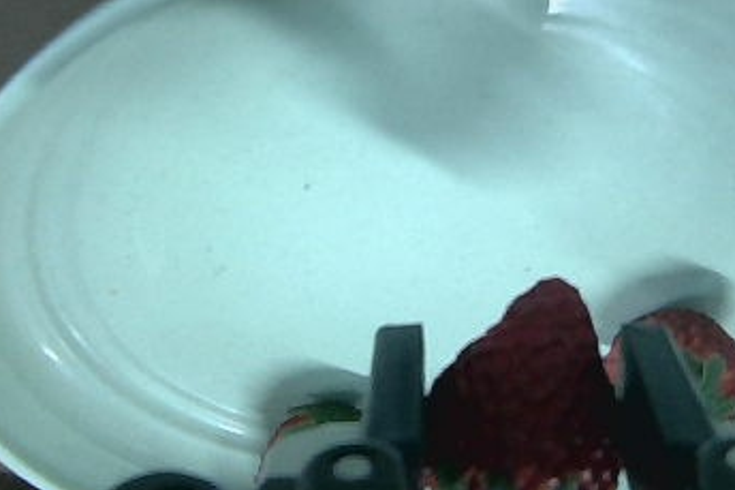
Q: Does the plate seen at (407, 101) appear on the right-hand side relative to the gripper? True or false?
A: false
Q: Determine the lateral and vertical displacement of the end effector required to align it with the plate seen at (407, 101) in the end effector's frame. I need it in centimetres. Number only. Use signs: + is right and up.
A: [-2.0, 4.1]
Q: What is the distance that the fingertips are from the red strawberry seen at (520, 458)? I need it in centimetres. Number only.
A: 2.8
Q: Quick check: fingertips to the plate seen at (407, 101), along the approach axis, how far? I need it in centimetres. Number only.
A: 1.4
